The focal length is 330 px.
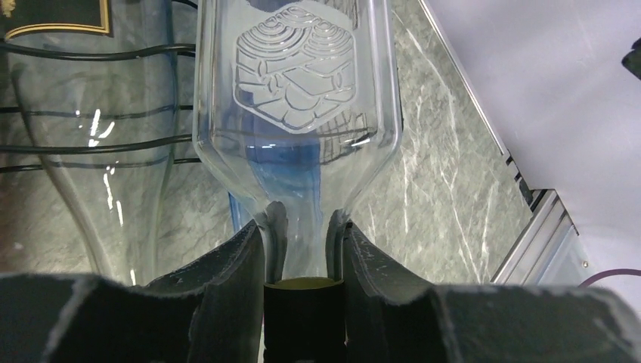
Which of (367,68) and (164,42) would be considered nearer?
(367,68)

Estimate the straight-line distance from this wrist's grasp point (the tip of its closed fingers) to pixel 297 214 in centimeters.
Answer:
2.1

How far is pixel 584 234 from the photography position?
498mm

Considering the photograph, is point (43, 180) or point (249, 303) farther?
point (43, 180)

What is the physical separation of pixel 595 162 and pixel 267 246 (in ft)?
1.57

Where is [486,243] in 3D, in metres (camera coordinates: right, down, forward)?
(0.211, 0.076, 0.411)

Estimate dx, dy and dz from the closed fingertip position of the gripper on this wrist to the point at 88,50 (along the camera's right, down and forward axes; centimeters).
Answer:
(-10.7, -8.3, 0.9)

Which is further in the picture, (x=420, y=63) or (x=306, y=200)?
(x=420, y=63)

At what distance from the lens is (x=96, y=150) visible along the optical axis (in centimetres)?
18.1

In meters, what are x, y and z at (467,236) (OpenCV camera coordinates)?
(0.180, 0.064, 0.396)

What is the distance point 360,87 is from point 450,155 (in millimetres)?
298

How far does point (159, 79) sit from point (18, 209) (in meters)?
0.13

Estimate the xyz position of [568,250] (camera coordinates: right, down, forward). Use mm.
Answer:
(376, 102, 489)

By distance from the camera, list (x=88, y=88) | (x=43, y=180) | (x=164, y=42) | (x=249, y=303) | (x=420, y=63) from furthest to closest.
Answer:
(x=420, y=63)
(x=43, y=180)
(x=164, y=42)
(x=88, y=88)
(x=249, y=303)

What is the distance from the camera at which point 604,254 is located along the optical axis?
493mm

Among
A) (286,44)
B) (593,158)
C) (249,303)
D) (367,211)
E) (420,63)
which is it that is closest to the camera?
(249,303)

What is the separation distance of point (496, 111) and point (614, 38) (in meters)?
0.15

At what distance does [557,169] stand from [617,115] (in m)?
0.11

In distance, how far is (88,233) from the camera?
0.727 feet

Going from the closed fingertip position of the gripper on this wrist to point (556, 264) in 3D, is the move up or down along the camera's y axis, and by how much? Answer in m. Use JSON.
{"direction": "down", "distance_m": 0.101}

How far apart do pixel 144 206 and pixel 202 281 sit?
0.19m

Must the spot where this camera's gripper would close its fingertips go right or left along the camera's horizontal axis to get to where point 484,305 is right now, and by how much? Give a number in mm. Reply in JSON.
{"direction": "right", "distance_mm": 23}

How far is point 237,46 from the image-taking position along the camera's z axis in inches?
4.77

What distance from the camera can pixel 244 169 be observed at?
0.13 meters

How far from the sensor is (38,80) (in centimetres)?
16.2

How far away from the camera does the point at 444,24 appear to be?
0.41m

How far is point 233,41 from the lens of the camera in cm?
12.1
